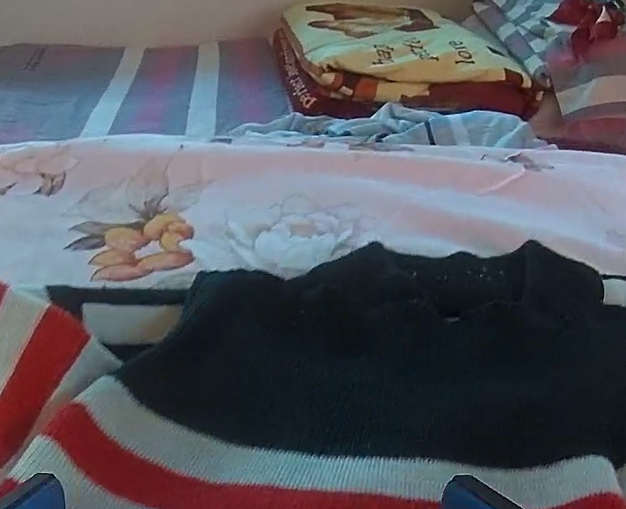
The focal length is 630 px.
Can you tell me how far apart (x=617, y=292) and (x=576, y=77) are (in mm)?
1040

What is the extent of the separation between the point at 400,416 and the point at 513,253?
0.153m

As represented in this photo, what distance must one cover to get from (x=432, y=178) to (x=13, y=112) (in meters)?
1.105

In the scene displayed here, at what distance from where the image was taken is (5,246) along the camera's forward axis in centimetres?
31.8

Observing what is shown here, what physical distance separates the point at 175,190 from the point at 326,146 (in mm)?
111

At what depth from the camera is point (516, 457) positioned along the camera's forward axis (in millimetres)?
200

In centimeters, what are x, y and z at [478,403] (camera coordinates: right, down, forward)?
(6.3, 5.5, 22.7)

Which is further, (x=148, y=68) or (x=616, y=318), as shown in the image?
(x=148, y=68)

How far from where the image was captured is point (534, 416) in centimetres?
21.7

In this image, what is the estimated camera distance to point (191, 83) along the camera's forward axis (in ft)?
4.535

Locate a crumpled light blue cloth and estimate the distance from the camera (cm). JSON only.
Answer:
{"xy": [390, 125], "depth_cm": 96.5}

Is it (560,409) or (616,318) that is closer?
(560,409)

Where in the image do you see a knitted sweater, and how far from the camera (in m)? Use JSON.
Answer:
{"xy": [340, 406], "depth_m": 0.225}

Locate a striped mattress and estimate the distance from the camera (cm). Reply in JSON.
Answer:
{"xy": [130, 87], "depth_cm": 136.8}

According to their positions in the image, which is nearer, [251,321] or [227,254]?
[251,321]

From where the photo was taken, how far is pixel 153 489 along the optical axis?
185 millimetres

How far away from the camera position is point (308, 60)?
124.4 centimetres

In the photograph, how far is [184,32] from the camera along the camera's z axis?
5.497 ft

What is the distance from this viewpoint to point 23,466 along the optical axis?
0.562 ft

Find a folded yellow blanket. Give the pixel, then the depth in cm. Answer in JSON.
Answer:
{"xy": [390, 54], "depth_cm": 124.4}

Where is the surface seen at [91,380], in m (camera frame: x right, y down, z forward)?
(-0.079, 0.044, 0.212)
